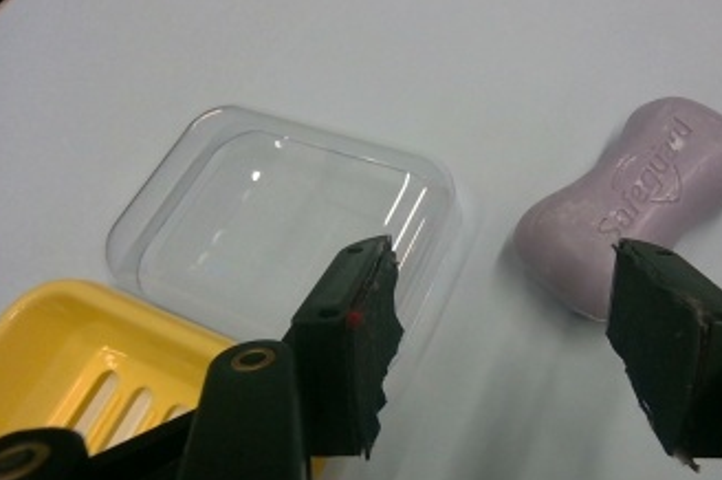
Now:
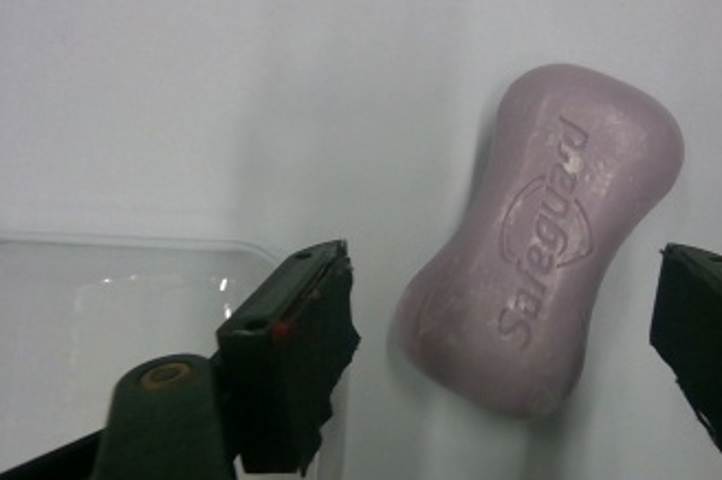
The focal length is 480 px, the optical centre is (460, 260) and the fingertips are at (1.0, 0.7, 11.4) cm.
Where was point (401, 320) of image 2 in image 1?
[529, 215]
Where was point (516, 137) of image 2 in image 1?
[639, 125]
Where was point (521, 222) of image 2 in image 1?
[631, 170]
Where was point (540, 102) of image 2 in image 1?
[662, 107]
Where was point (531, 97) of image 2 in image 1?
[656, 105]
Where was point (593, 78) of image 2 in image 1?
[703, 106]
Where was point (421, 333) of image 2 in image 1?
[540, 222]
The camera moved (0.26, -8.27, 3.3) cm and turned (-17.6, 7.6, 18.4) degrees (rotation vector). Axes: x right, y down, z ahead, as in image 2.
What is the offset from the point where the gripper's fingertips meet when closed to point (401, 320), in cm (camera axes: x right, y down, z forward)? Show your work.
In image 1: (529, 215)
Lens distortion: small
With the camera's turn undone = (529, 215) rotated by (17.6, -7.6, -18.4) degrees = (425, 49)
Shift in y = 49 - 320 = -271 px
Pixels from centre = 49 - 260 = -211 px
Depth = (focal length · move down - pixels from centre · move ahead) / shift = (480 · (-8.27) - (-211) · 3.3) / (-271) = (-3969.6 - (-696.3)) / (-271) = -3273.3 / (-271) = 12.1 cm
Right of the camera = (x - centre x) · depth / focal length = (401 - 460) · 12.1 / 480 = -1.5 cm
Down from the camera = (y - centre y) · depth / focal length = (320 - 260) · 12.1 / 480 = 1.5 cm
Offset = (right, down, depth) - fingertips = (-1.5, 1.5, 12.1) - (1.0, 0.7, 11.4) = (-2.5, 0.8, 0.7) cm
Would closing now pinch that exact spot? maybe
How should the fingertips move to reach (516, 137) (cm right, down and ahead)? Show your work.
In image 1: (639, 125)
Lens distortion: small
With the camera's turn undone = (639, 125) rotated by (17.6, -7.6, -18.4) degrees = (510, -94)
Shift in y = -94 - 137 = -231 px
Pixels from centre = -94 - 260 = -354 px
Depth = (focal length · move down - pixels from centre · move ahead) / shift = (480 · (-8.27) - (-354) · 3.3) / (-231) = (-3969.6 - (-1168.2)) / (-231) = -2801.4 / (-231) = 12.1 cm
Right of the camera = (x - centre x) · depth / focal length = (516 - 460) · 12.1 / 480 = 1.4 cm
Down from the camera = (y - centre y) · depth / focal length = (137 - 260) · 12.1 / 480 = -3.1 cm
Offset = (right, down, depth) - fingertips = (1.4, -3.1, 12.1) - (1.0, 0.7, 11.4) = (0.4, -3.8, 0.7) cm
Would closing now pinch that exact spot? no
